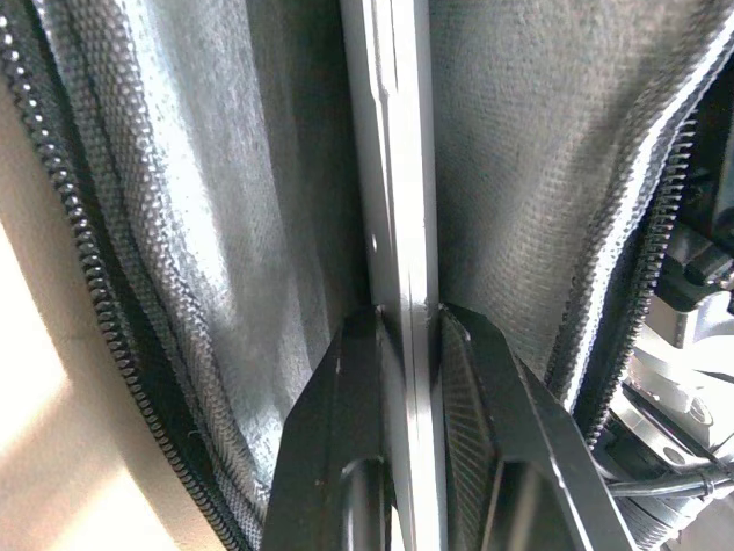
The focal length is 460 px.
Need depth of point (289, 135) from the camera. Answer in cm.
Answer:
About 8.3 centimeters.
What's the straight distance from the silver-grey laptop @ (395, 171) over to point (484, 212)? Answer in cm.
Answer:
About 2.4 centimeters.
Let me know the depth of the silver-grey laptop @ (395, 171). Answer in cm.
Answer:
About 7.2 centimeters.
How far is point (571, 324) from me, looking through this camera? Answer in cm.
Answer:
About 7.4 centimeters.
How distant is point (571, 324) from point (638, 291)? Answer in cm.
Answer:
About 1.5 centimeters.
If I'm looking through this camera, how far away is point (638, 291)? Answer in cm.
Answer:
About 7.8 centimeters.
Is point (484, 212) nearer the camera than point (393, 42) is?
Answer:
No.
